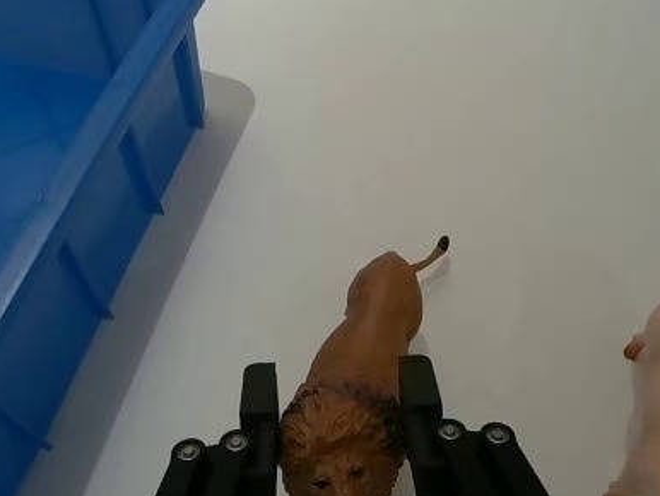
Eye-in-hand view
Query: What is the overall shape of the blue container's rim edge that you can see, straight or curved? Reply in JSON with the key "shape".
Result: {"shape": "straight"}
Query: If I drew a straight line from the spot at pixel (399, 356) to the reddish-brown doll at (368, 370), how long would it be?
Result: 1.1 centimeters.
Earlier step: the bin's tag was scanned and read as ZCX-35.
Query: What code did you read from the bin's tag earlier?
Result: The code read from the bin's tag was ZCX-35.
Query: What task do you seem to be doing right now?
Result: I seem to be picking up a toy lion, perhaps to put it in the blue bin.
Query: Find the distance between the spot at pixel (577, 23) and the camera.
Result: 33.3 centimeters.
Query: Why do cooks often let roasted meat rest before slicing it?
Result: Resting helps the meat keep more of its juices when it is cut.
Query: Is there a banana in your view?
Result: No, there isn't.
